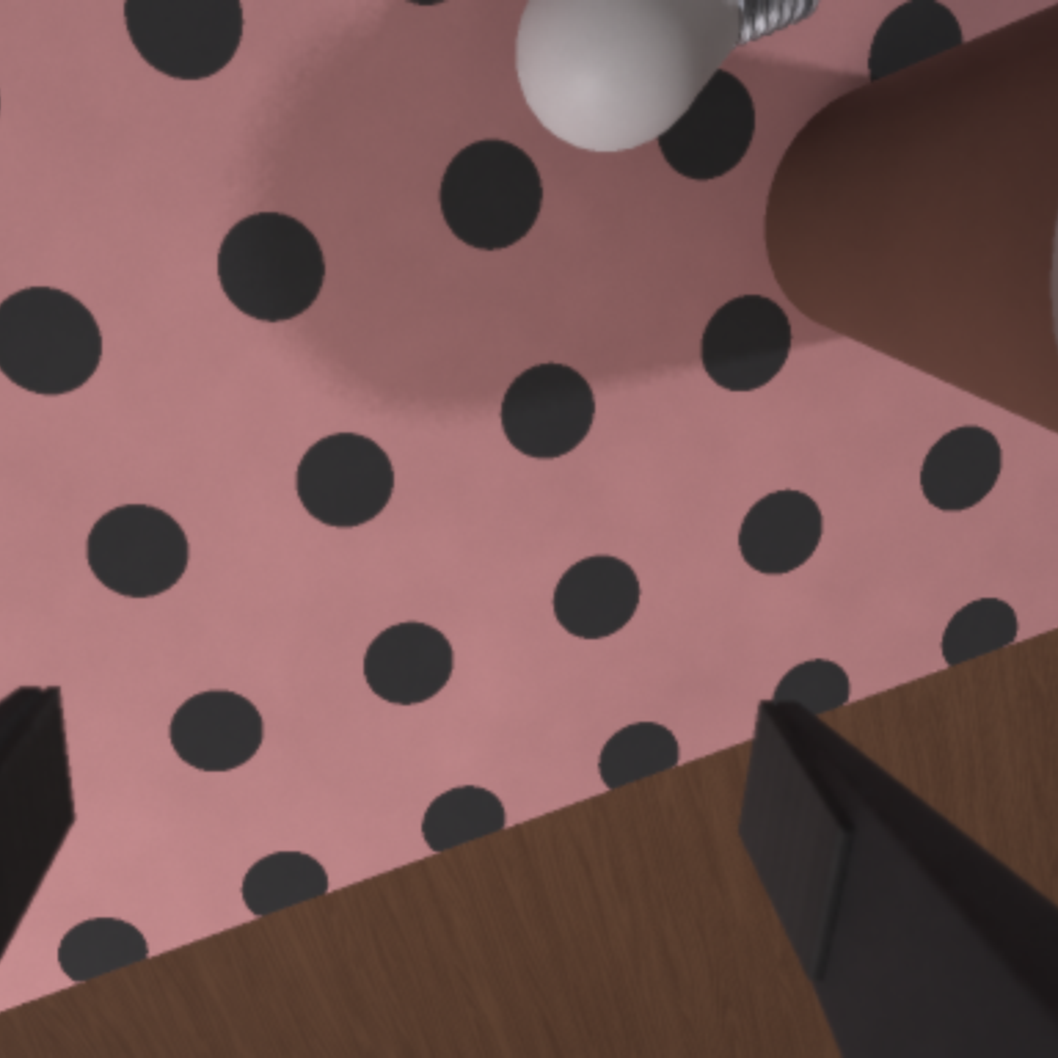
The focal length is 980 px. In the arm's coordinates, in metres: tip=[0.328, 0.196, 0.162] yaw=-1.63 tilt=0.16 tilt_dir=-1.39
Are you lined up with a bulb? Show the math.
Bulb: pixel (632, 61)
Spot straight below the gripper: (330, 479)
Error right in the image: about 0.050 m
Error up in the image: about 0.083 m
Image right, in the arm's axes = (cos(yaw), sin(yaw)) = (cos(-1.63), sin(-1.63)) = (-0.059, -0.998)
Image up, in the arm's axes = (-sin(yaw), cos(yaw)) = (0.998, -0.059)
Move = error right * image right + error up * image up = 0.050 * (-0.059, -0.998) + 0.083 * (0.998, -0.059) = (0.080, -0.055) m
Target = tip + move = (0.328, 0.196) + (0.080, -0.055) = (0.408, 0.141) m
Length of the move = sqrt(0.080^2 + (-0.055)^2) = 0.097 m
Lined up (within 0.02 m)? 0.097 >= 0.02, so no
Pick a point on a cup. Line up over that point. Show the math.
Cup: pixel (976, 219)
Spot straight below the gripper: (330, 479)
Error right in the image: about 0.087 m
Error up in the image: about 0.058 m
Image right, in the arm's axes = (cos(yaw), sin(yaw)) = (cos(-1.63), sin(-1.63)) = (-0.059, -0.998)
Image up, in the arm's axes = (-sin(yaw), cos(yaw)) = (0.998, -0.059)
Move = error right * image right + error up * image up = 0.087 * (-0.059, -0.998) + 0.058 * (0.998, -0.059) = (0.053, -0.090) m
Target = tip + move = (0.328, 0.196) + (0.053, -0.090) = (0.381, 0.106) m
Length of the move = sqrt(0.053^2 + (-0.090)^2) = 0.104 m
Already lined up (within 0.02 m)? 0.104 >= 0.02, so no
